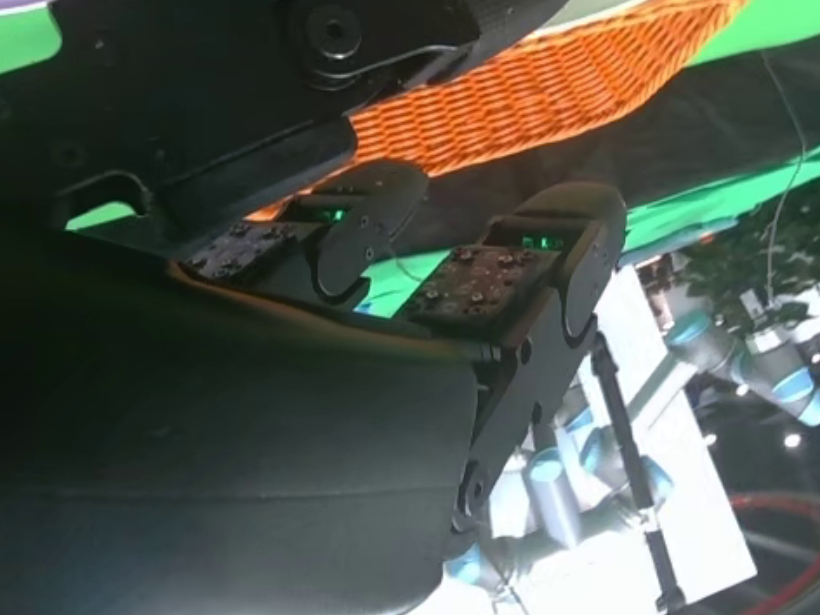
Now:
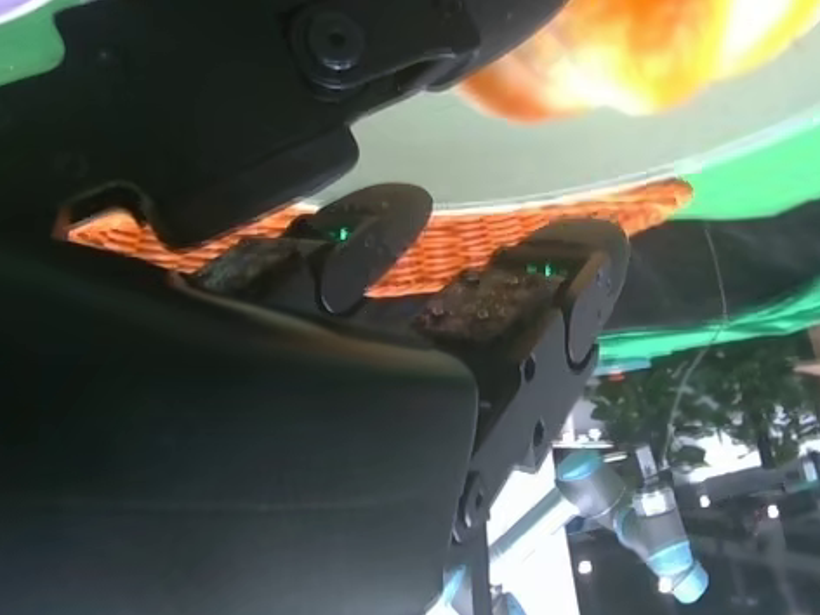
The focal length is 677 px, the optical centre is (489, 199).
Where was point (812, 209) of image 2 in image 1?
out of view
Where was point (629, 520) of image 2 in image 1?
[746, 362]
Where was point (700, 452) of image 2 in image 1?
[803, 306]
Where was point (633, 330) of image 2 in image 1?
[715, 179]
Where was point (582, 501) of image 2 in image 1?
[698, 359]
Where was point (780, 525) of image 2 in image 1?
out of view
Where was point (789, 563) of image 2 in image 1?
out of view
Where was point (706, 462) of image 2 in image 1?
[810, 315]
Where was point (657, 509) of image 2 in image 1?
[771, 344]
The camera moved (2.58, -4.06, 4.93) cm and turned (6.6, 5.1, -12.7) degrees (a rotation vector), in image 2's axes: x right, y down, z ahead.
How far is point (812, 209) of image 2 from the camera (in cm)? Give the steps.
In image 1: out of view, so can't triangulate
Estimated depth ~ 112.7 cm
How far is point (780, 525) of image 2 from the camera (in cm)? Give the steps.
In image 1: out of view, so can't triangulate
Estimated depth ~ 489.8 cm
